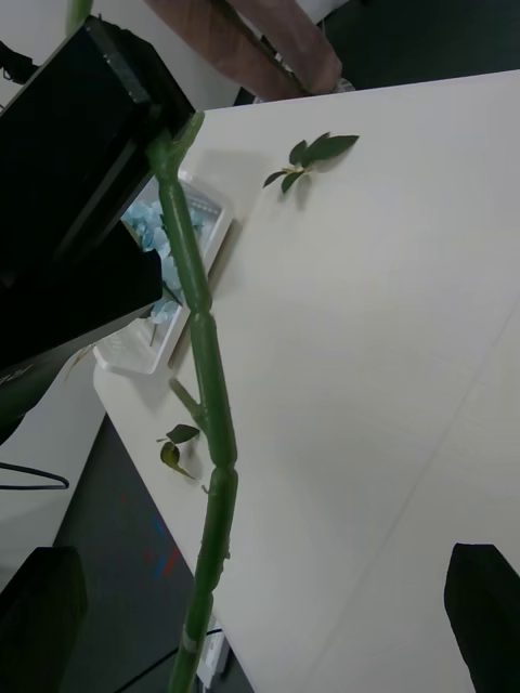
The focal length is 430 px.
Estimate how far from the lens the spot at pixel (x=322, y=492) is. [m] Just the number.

0.482

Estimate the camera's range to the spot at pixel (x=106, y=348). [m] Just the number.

0.810

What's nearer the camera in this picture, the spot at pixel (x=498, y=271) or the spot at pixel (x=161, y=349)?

spot at pixel (x=498, y=271)

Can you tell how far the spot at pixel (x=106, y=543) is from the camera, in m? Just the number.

2.413

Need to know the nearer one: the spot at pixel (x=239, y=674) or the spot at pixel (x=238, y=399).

spot at pixel (x=238, y=399)

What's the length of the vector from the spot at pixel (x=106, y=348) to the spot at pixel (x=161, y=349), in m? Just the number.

0.121

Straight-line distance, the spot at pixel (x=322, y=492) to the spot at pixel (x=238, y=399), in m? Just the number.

0.203

